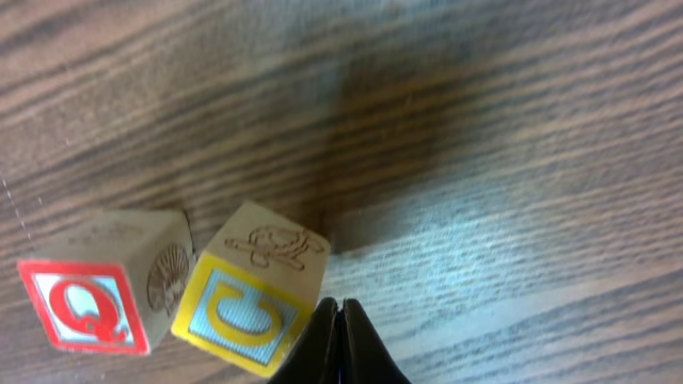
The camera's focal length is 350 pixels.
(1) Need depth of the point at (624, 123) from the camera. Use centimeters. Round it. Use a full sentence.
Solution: The z-distance from the camera to the point at (624, 123) is 9 cm.
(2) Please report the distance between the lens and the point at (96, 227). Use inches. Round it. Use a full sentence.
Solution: The point at (96, 227) appears at a camera distance of 4 in.
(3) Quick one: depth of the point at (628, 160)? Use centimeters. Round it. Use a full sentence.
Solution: The point at (628, 160) sits 9 cm from the camera.
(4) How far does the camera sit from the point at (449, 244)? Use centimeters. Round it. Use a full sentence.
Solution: The distance from the camera to the point at (449, 244) is 11 cm.
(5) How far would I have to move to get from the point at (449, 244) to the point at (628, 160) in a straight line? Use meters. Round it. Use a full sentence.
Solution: The distance from the point at (449, 244) to the point at (628, 160) is 0.05 m.
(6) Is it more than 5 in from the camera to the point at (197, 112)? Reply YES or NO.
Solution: NO
